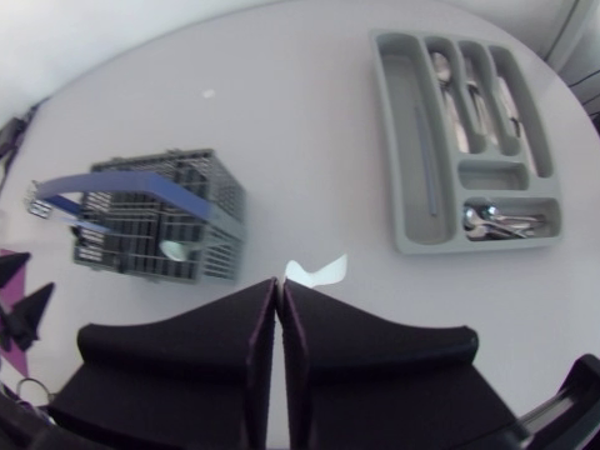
> How much distance separates the camera from the white utensil near (x=331, y=271)? (Unit: mm)
approximately 364 millimeters
> Could you tell me how far apart the white utensil near (x=331, y=271) and the spot at pixel (x=80, y=274) really are? (Unit: mm)
approximately 473 millimeters
> What is the distance between the camera and the spot at pixel (x=455, y=39)? (Unit: mm)
approximately 356 millimeters
> How much farther away does the spot at pixel (x=61, y=228) sit than the spot at pixel (x=499, y=145)? (Unit: mm)
approximately 105 millimeters
> what is distance of the spot at pixel (x=185, y=170) to the camera
(Unit: mm)
approximately 295 millimeters
> What distance is there between the spot at pixel (x=499, y=145) and the spot at pixel (x=144, y=299)? (Unit: mm)
approximately 617 millimeters
> The spot at pixel (x=223, y=188) is how far from the camera? (Unit: mm)
approximately 324 millimeters
